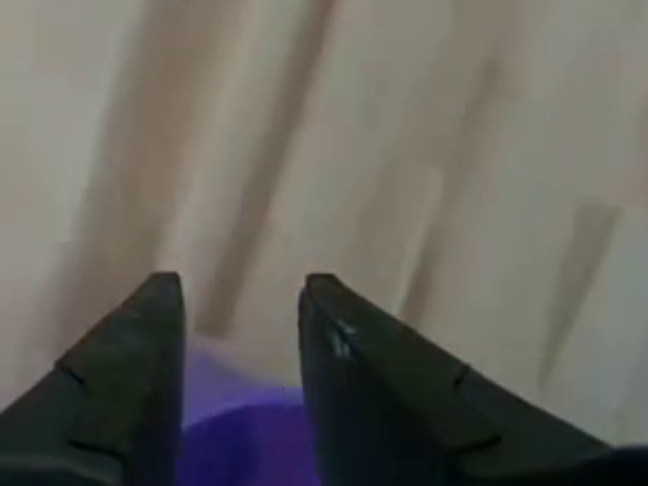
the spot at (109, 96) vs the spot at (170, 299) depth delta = 20.0 cm
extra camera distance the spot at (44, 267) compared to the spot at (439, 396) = 21.5 cm
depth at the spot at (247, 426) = 32.2 cm
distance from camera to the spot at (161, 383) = 7.5 cm
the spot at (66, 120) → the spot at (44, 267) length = 6.1 cm
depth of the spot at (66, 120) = 28.4 cm
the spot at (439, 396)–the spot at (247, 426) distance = 26.1 cm
